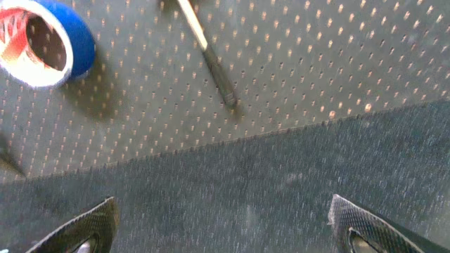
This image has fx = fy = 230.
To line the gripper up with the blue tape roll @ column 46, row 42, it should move 9.1 in left and 1.3 in up.
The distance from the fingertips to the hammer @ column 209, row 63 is 9.0 in.
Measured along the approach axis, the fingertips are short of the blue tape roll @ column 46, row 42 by 9.1 in.
